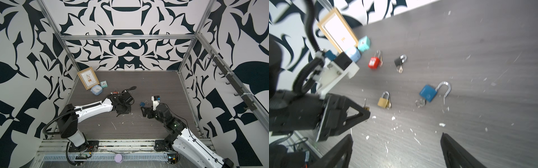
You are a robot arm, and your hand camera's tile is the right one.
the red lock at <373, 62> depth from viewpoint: 41.7 centimetres
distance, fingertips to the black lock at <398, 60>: 30.4 centimetres
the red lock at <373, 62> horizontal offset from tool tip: 10.1 centimetres to the left
